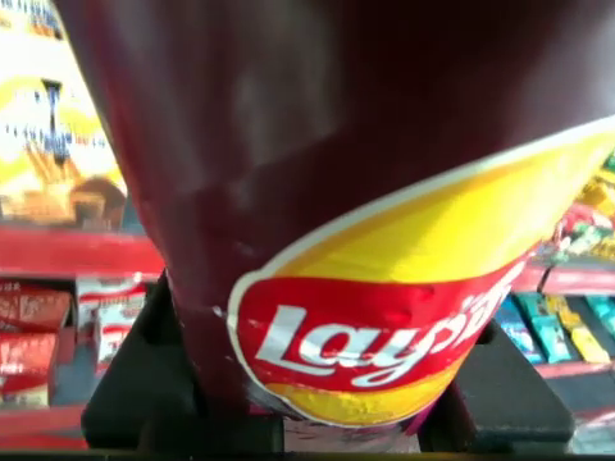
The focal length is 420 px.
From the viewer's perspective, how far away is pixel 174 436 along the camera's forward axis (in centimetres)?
6.7

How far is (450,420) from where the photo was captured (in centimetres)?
7.9

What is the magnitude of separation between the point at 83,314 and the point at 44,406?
0.470ft

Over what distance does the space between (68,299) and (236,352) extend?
2.021ft

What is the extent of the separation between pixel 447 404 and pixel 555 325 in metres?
1.30

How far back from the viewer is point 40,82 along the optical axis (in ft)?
0.77

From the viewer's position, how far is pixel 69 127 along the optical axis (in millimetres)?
261

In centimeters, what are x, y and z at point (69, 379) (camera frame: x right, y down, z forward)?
(-36.0, 22.6, 60.7)

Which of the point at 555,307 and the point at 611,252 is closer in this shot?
the point at 611,252

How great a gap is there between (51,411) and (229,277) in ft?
2.26

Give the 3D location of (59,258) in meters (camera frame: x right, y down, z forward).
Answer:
(-0.205, 0.023, 0.331)

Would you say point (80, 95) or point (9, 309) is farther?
point (9, 309)

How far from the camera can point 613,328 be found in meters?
1.37

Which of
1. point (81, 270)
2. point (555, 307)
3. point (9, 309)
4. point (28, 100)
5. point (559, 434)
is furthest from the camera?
point (555, 307)

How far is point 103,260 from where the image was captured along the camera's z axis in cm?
35.1

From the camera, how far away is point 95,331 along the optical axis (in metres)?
0.58

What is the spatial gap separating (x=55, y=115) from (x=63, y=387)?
506mm

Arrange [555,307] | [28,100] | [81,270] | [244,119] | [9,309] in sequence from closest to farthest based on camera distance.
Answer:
[244,119] < [28,100] < [81,270] < [9,309] < [555,307]

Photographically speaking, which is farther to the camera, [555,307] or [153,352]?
[555,307]

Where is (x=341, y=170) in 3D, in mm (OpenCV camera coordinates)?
(3, -6, 40)

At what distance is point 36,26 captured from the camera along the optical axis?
1.156 ft

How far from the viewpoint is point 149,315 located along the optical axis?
3.45 inches

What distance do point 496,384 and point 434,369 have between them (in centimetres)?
2.2
